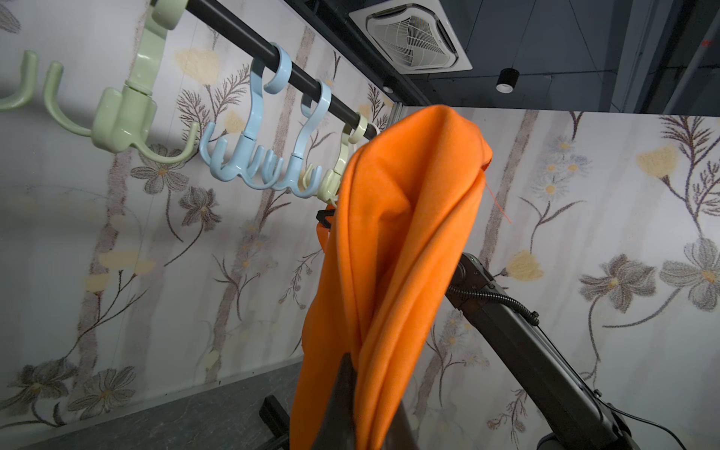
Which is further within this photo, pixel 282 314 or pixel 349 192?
pixel 282 314

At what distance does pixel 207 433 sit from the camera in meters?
0.550

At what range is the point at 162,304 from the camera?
569mm

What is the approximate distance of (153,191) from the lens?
1.689ft

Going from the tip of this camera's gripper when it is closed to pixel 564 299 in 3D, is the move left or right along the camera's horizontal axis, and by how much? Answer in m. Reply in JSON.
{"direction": "right", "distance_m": 0.438}

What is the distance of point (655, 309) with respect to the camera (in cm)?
47.5

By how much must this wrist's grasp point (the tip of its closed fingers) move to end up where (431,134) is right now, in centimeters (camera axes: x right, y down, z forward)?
(2.5, -8.2, 0.1)

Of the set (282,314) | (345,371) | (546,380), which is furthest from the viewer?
(282,314)

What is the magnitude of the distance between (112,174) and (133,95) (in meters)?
0.444

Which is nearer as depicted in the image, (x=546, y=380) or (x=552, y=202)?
(x=546, y=380)

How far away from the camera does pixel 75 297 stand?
1.532 feet

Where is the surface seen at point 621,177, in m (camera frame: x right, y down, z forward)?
(0.532, -0.087, 0.523)

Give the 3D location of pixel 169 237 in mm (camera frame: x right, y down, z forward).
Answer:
(-431, 31, 550)

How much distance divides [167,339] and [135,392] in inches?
4.57

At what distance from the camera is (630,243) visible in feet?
1.653

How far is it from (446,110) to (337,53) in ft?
2.512

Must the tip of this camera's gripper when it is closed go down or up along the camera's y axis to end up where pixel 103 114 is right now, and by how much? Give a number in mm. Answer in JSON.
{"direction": "up", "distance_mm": 115}

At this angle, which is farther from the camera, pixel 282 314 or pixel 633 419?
pixel 282 314

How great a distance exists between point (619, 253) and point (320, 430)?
2.276 feet

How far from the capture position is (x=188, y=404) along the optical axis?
0.593 meters

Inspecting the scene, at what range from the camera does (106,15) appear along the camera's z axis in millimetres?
410

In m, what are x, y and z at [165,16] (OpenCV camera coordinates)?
(-0.121, -0.116, 0.151)

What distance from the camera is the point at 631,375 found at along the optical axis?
0.482m

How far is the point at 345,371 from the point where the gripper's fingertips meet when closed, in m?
0.016

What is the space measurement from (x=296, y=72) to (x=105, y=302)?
60.4 cm

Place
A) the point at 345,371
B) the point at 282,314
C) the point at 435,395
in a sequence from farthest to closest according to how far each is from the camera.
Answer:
the point at 282,314, the point at 435,395, the point at 345,371

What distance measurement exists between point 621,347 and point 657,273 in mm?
149
